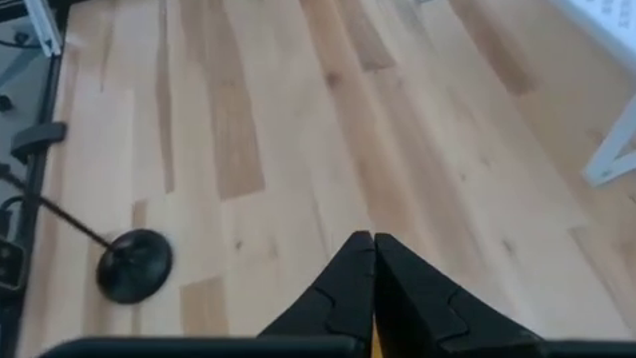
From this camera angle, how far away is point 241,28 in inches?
21.92

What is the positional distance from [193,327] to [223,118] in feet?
0.734

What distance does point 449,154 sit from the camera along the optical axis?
1.353ft

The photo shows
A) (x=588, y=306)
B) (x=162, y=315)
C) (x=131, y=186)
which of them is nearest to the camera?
(x=588, y=306)

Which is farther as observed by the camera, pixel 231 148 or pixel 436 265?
pixel 231 148

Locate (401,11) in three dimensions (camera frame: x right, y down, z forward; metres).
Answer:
(0.104, -0.208, 0.531)

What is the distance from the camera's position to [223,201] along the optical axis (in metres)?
0.423

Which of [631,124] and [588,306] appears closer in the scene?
[631,124]

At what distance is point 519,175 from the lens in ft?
1.277

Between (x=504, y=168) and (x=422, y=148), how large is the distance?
0.077 meters

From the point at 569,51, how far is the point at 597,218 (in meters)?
0.203

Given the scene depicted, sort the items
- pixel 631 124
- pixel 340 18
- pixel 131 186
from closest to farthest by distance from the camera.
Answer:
pixel 631 124
pixel 131 186
pixel 340 18

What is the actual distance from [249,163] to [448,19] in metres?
0.295

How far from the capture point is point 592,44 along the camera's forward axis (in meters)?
0.459

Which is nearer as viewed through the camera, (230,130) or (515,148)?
(515,148)

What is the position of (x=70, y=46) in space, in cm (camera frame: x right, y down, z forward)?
(-33.4, -18.0, 59.1)

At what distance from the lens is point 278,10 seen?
22.33 inches

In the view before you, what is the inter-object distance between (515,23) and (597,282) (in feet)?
1.009

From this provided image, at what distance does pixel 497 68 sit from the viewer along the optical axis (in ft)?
1.510

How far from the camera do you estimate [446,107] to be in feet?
1.450

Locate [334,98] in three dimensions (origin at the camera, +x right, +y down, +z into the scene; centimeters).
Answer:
(1.9, -8.8, 47.1)

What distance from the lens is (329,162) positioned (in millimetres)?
428

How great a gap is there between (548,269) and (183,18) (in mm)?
528
